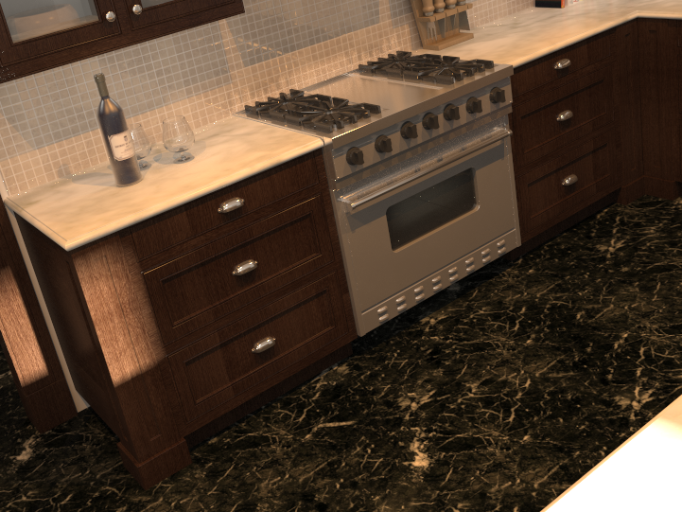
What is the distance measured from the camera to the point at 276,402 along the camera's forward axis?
122 inches

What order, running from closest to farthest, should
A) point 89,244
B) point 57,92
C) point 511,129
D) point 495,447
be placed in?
1. point 89,244
2. point 495,447
3. point 57,92
4. point 511,129

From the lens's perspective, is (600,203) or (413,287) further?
(600,203)

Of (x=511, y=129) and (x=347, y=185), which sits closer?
(x=347, y=185)

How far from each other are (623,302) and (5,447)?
2415 millimetres

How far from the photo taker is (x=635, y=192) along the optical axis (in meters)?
4.06

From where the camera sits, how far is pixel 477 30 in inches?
155

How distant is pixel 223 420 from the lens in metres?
3.01

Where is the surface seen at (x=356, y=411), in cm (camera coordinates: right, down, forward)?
(5, 54, 298)

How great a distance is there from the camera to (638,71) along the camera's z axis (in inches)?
152

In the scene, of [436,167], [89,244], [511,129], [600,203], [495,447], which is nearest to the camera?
[89,244]

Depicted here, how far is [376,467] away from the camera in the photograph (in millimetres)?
2706

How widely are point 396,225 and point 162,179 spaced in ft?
3.04

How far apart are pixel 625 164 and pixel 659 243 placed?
1.65 feet

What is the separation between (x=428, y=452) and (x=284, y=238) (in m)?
0.86

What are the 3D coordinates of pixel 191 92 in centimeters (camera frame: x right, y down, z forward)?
(-58, -63, 319)

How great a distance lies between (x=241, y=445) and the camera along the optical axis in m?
2.92

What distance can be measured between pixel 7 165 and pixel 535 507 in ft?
6.66

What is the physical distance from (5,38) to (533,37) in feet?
7.27

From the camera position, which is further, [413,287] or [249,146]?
[413,287]

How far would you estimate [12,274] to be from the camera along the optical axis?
2967mm

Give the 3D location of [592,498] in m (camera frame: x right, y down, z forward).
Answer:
(0.35, 0.34, 1.20)

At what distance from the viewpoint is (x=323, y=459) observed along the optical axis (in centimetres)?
278
